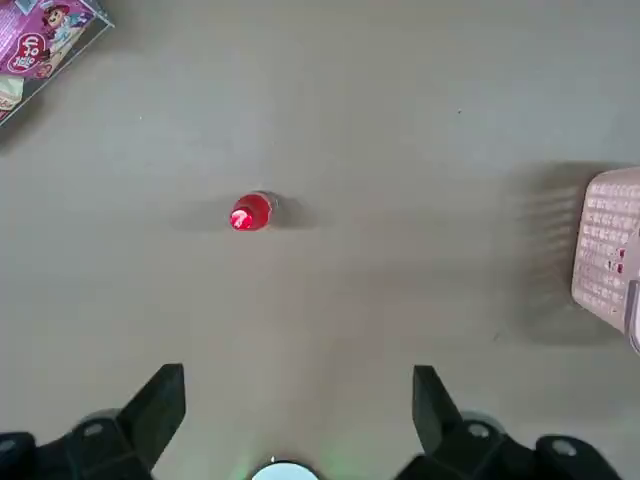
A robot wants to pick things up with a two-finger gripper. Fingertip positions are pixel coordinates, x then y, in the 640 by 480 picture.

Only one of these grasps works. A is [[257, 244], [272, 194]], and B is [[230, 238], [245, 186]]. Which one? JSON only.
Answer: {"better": "B", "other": "slips"}

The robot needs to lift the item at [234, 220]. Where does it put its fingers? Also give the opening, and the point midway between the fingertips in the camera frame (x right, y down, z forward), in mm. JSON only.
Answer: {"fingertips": [[236, 194], [264, 234]], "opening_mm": 62, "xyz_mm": [-89, -39, 490]}

